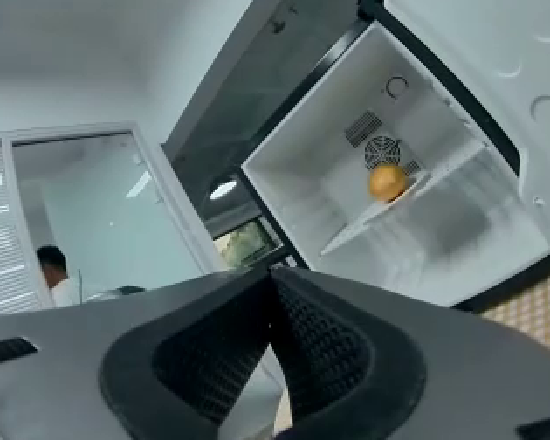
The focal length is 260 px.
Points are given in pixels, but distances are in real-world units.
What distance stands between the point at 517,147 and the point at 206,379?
1.046 ft

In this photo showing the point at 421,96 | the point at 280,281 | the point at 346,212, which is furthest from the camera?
the point at 346,212

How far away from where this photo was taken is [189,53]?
145.5 cm

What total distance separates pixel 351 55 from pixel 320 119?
0.18m

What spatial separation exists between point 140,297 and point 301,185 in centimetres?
57.6

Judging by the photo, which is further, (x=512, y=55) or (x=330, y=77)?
(x=330, y=77)

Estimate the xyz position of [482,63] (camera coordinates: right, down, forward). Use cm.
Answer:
(20.5, -13.5, 18.4)

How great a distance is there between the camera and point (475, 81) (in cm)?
20.7

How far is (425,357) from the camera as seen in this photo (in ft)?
0.19

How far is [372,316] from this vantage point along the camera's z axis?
7.5cm

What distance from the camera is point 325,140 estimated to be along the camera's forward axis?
64.3 centimetres

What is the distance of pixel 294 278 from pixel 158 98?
7.106ft

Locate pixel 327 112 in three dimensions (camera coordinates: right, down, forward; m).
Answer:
(0.112, -0.221, 0.514)

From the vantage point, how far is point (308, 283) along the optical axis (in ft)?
0.32

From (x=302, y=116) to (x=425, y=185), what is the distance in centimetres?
25.3

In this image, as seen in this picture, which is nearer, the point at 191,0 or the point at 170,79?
the point at 191,0

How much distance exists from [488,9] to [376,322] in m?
0.25

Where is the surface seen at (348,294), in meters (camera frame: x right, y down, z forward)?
(0.024, 0.025, 0.090)

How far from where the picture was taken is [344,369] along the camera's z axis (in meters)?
0.08

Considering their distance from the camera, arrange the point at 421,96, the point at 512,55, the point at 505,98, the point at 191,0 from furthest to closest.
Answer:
the point at 191,0 → the point at 421,96 → the point at 505,98 → the point at 512,55

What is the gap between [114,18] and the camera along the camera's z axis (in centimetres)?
165.5

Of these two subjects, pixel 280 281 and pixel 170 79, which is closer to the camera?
pixel 280 281

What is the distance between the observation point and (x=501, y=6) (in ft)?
0.41
